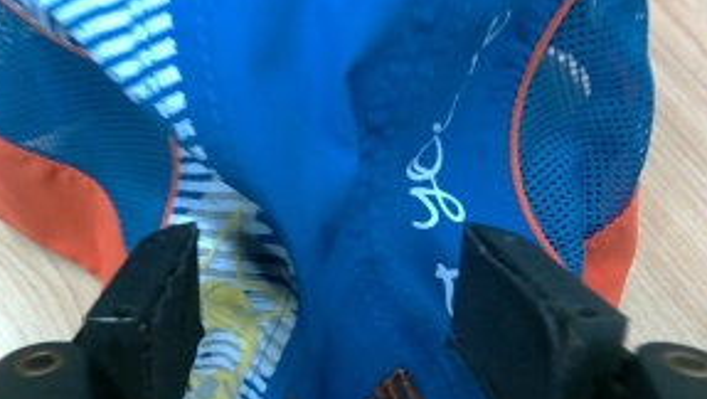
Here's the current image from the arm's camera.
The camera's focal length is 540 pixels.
pixel [402, 195] depth: 11.6 cm
depth to pixel [72, 326]: 16.8 cm
sensor-to-pixel [422, 149] distance: 11.7 cm
pixel [378, 176] depth (from camera): 11.1 cm
camera-to-pixel [126, 168] distance: 13.1 cm
proximity winner pixel [77, 321] vs pixel [469, 301]: pixel [469, 301]
